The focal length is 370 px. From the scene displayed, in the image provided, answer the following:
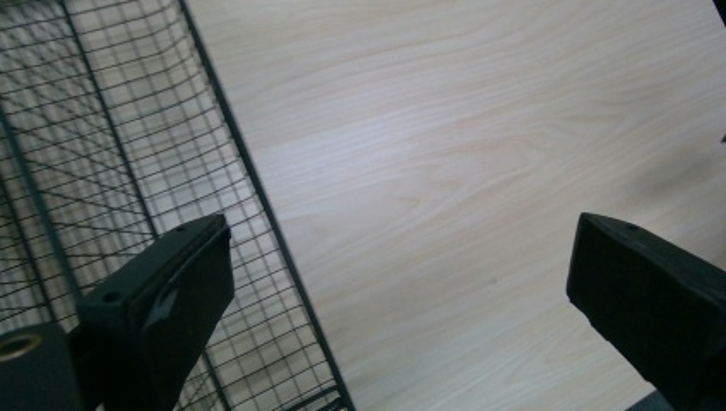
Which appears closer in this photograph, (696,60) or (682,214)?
(682,214)

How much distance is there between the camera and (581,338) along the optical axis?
1.065ft

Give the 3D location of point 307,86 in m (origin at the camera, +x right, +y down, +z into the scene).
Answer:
(-0.046, -0.098, 0.305)

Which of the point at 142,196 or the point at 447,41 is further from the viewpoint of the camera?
the point at 447,41

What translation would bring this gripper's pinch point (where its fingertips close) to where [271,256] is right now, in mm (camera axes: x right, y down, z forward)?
(-79, 31, 168)

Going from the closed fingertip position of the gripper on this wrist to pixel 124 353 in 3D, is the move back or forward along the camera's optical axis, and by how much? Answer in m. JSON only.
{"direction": "back", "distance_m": 0.056}

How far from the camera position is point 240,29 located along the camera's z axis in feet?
0.983

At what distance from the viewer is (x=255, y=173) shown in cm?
16.9

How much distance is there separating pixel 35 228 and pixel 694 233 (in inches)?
22.26

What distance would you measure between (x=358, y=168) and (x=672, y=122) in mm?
340

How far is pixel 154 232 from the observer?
0.267 meters

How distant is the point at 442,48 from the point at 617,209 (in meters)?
0.226

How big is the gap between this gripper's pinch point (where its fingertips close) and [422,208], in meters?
0.202

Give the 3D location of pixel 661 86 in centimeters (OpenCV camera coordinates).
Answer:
(31.5, -12.6, 38.9)

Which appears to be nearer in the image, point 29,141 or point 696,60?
point 29,141

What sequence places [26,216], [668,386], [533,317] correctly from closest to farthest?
[668,386]
[26,216]
[533,317]

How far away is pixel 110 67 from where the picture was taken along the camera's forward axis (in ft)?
0.896

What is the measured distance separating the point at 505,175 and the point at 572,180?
70mm

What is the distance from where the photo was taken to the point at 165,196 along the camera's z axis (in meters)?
0.271

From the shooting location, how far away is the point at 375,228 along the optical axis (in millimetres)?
301

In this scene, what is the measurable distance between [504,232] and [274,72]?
9.29 inches

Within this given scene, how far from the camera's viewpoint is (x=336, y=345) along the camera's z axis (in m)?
0.281

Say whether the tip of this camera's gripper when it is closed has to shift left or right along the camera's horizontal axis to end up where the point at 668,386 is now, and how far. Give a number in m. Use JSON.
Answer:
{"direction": "right", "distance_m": 0.046}

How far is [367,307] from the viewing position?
0.952 feet

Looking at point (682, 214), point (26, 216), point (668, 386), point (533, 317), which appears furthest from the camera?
point (682, 214)

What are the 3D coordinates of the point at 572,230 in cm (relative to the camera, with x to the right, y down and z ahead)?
(19.2, 2.2, 33.9)

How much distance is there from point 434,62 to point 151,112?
237mm
